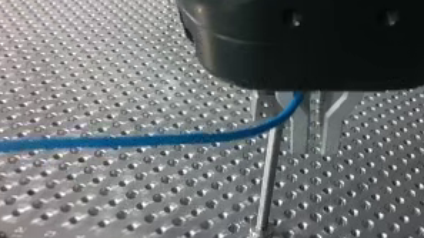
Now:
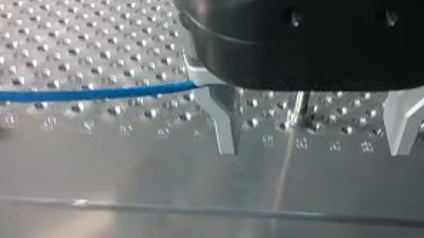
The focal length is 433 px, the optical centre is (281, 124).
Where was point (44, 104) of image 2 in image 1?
[49, 215]
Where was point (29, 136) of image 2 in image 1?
out of view
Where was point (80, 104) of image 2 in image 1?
[77, 217]
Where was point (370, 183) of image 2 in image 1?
out of view
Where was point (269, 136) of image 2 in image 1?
out of view
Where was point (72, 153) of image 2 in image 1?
out of view
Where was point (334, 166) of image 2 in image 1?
out of view
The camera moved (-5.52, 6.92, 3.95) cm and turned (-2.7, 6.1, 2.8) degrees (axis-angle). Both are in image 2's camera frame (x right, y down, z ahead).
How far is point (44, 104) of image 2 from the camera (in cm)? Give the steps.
Same point in image 1: (49, 215)
Lens distortion: small
Without the rotation = (49, 215) rotated by (2.7, -6.1, -2.8) degrees = (-7, 212)
Shift in y = 212 - 104 = 108 px
Pixels from centre = 212 - 124 = 88 px
Depth = (focal length * move down - pixels from centre * move ahead) / shift = (433 * 6.92 - 88 * 3.95) / 108 = (2996.36 - 347.6) / 108 = 2648.76 / 108 = 24.5 cm
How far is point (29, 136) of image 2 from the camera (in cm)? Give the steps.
Same point in image 1: out of view, so can't triangulate
Depth by eye ≈ 22.7 cm
